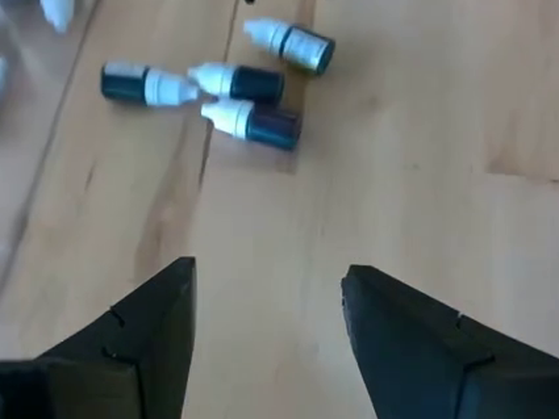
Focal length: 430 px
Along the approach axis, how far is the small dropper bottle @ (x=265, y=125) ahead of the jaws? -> 3.9 inches.
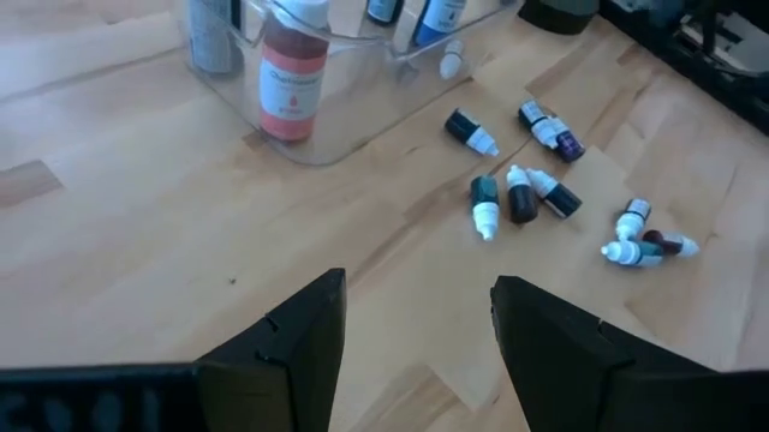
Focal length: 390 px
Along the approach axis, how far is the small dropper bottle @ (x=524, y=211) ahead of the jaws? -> 6.6 inches.
